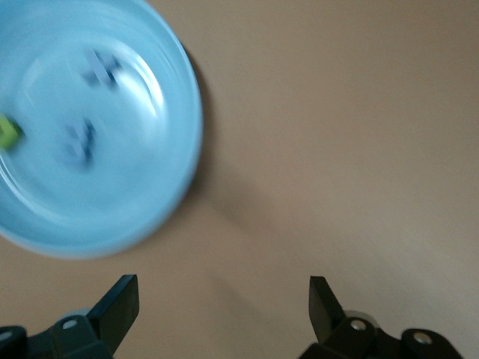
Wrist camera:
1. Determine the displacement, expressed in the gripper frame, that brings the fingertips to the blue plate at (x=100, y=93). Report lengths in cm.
The gripper-frame move from the fingertips to the blue plate is 9.9cm to the left, 12.5cm up and 7.0cm forward.
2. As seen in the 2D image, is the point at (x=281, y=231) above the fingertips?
Yes.
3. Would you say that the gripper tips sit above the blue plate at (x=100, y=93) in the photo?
No.
